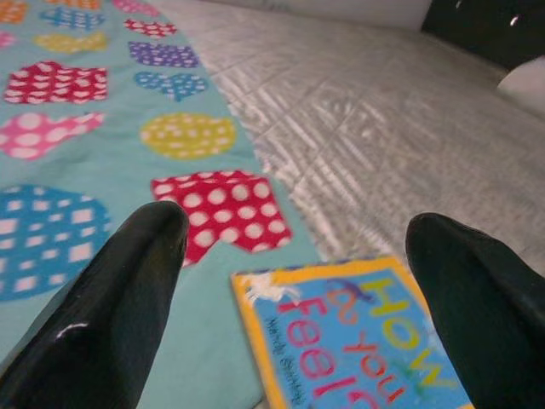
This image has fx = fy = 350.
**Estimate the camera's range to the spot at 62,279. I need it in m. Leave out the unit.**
0.260

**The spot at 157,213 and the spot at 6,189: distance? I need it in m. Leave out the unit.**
0.319

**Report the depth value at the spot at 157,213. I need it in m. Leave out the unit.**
0.088

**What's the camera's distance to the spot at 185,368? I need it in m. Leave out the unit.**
0.220

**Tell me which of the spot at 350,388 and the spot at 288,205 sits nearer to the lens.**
spot at 350,388

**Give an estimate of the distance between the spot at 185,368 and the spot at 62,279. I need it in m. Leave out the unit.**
0.121

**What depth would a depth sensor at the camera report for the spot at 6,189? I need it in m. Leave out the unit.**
0.318

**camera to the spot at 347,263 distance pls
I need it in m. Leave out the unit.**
0.329

